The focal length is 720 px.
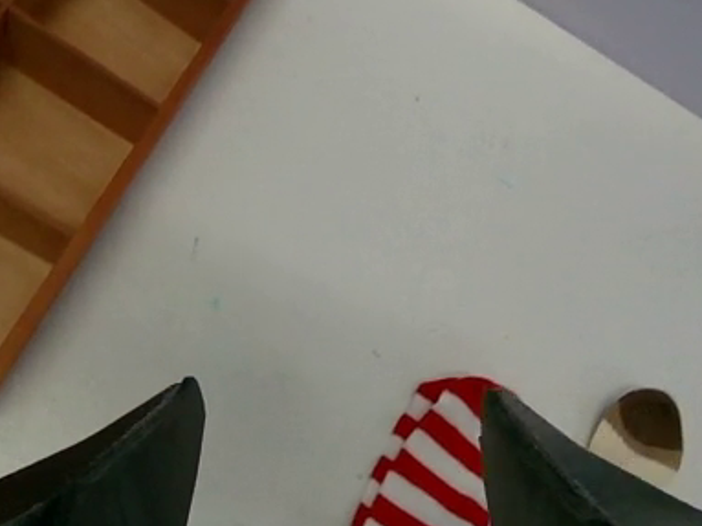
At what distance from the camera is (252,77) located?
0.460m

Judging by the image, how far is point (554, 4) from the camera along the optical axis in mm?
609

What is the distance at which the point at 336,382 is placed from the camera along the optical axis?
42.3 cm

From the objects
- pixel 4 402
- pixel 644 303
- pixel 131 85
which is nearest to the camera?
pixel 4 402

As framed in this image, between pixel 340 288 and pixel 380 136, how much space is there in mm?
117

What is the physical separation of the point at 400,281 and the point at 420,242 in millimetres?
34

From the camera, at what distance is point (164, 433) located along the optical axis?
0.401 feet

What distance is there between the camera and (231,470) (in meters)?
0.378

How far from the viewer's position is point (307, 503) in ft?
1.285

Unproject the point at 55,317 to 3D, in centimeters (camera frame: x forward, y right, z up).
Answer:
(36.1, -14.8, -2.8)

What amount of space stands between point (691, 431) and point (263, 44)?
0.437m

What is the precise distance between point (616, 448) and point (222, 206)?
0.319m

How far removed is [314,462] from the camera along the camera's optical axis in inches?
15.80

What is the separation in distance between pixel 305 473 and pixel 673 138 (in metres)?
0.478

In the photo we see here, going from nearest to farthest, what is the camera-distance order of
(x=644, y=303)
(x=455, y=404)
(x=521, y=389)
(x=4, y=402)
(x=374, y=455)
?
(x=4, y=402), (x=374, y=455), (x=455, y=404), (x=521, y=389), (x=644, y=303)

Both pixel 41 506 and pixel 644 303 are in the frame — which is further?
pixel 644 303

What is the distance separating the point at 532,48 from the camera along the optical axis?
1.969ft

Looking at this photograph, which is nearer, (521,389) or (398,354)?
(398,354)

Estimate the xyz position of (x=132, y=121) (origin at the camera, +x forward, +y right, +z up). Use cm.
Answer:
(38.7, -11.5, 7.4)

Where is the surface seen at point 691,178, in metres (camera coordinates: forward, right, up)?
(0.657, 0.314, 0.077)

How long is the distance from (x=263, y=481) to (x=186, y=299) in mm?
108

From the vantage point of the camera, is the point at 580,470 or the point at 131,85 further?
the point at 131,85

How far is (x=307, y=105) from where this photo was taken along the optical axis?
0.474 m
